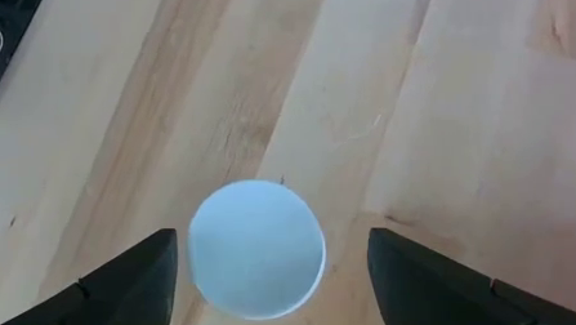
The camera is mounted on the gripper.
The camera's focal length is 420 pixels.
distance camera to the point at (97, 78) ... 0.197 meters
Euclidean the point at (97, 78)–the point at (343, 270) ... 0.145 meters
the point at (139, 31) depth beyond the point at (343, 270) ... 0.031 meters
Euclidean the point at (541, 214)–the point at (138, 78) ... 0.184 meters
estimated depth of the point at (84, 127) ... 0.191 meters
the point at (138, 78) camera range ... 0.196 meters
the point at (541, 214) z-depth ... 0.177 meters
